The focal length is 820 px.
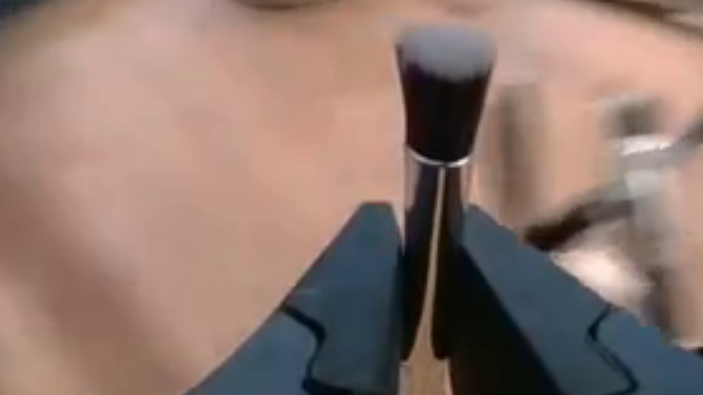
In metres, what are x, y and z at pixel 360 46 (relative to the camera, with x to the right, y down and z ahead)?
(0.005, -0.085, 0.457)

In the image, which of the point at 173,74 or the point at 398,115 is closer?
the point at 398,115

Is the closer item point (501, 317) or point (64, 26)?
point (501, 317)

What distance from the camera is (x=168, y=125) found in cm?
44.7

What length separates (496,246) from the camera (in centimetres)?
9.2

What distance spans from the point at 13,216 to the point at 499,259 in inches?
15.26

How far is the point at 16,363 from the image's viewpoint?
36.5 centimetres

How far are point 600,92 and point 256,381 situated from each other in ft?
1.183

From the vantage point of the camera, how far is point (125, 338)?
36.1cm

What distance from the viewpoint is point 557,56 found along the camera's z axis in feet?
1.368

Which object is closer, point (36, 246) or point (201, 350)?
point (201, 350)

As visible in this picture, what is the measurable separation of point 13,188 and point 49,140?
0.036 m

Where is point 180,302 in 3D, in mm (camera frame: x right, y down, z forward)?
(-75, 45, 367)

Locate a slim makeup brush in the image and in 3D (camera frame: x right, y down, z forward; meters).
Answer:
(433, 145), at (0.008, -0.005, 0.083)

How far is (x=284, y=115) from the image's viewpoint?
434mm

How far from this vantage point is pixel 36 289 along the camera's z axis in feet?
1.281

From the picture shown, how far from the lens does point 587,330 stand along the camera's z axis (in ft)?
0.239

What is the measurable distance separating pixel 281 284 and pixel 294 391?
0.991 feet
